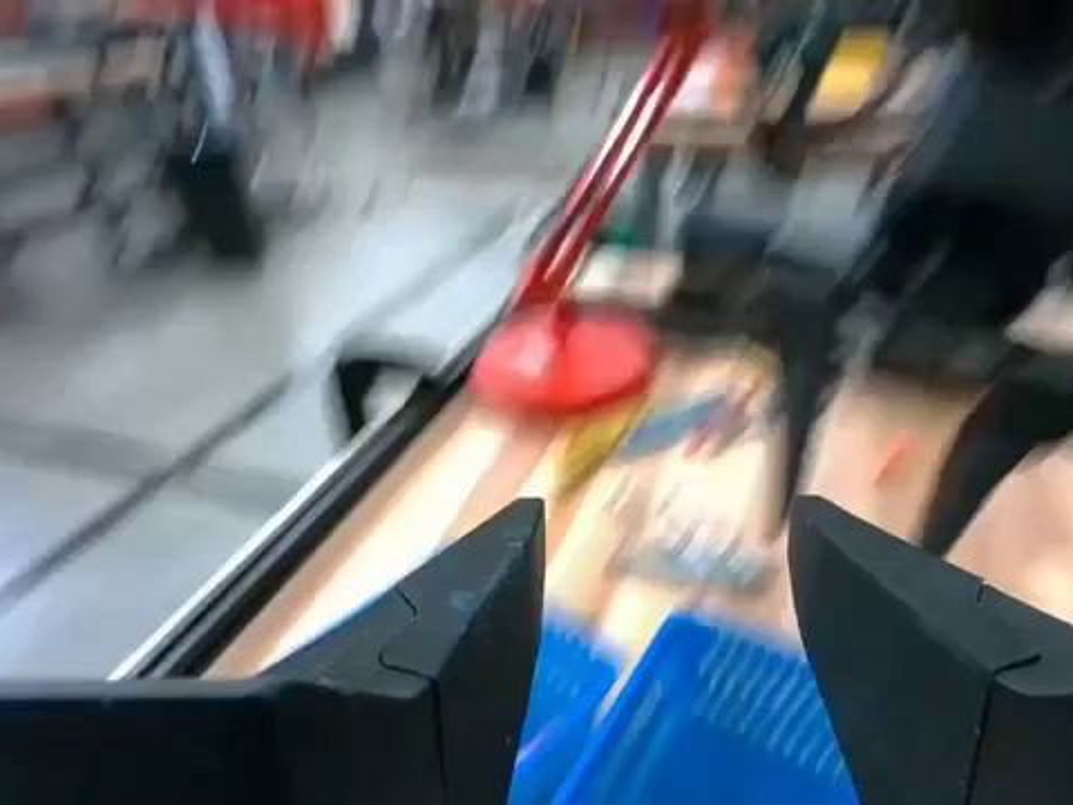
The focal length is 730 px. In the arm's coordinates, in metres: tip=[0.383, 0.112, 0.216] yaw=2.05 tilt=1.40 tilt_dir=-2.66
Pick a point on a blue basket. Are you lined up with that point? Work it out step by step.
Blue basket: pixel (714, 736)
Going straight down, the gripper lands: below the picture
Error right in the picture ≈ 0.031 m
Error up in the picture ≈ 0.124 m
Picture right, in the arm's axes = (cos(yaw), sin(yaw)) = (cos(2.05), sin(2.05)) = (-0.461, 0.887)
Picture up, in the arm's axes = (-sin(yaw), cos(yaw)) = (-0.887, -0.461)
Move = error right × picture right + error up × picture up = 0.031 × (-0.461, 0.887) + 0.124 × (-0.887, -0.461) = (-0.124, -0.030) m
Goal = tip + move = (0.383, 0.112) + (-0.124, -0.030) = (0.259, 0.082) m
Distance to move = √((-0.124)² + (-0.030)²) = 0.128 m
Lined up (within 0.02 m)? 0.128 ≥ 0.02, so no
